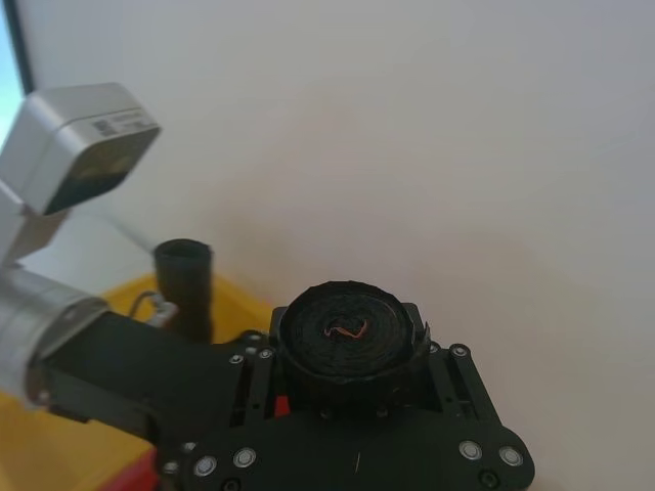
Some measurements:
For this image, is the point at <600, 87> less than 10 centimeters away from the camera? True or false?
false
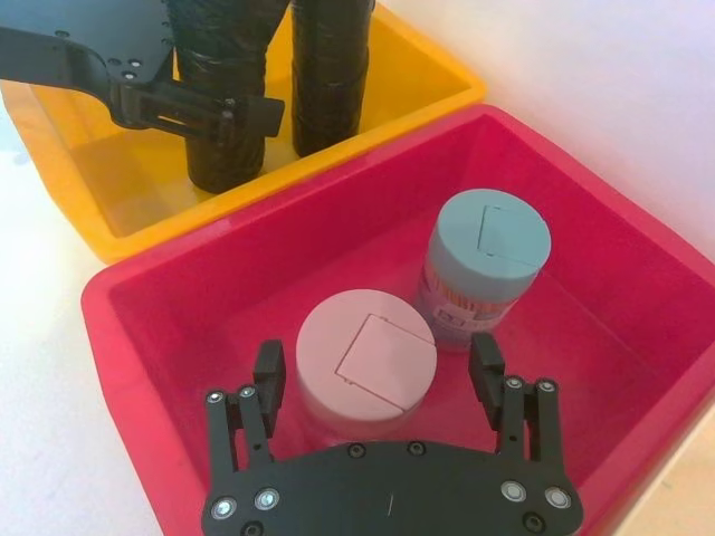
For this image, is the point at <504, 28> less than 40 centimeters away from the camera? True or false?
true
